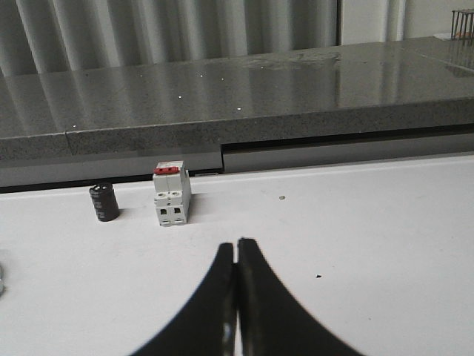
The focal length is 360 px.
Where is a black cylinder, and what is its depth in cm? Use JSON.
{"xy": [102, 196], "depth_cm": 48.4}
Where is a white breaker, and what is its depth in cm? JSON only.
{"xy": [172, 182], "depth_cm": 46.5}
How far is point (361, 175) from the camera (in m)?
0.550
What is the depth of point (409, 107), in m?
0.531
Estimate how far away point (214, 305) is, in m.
0.077
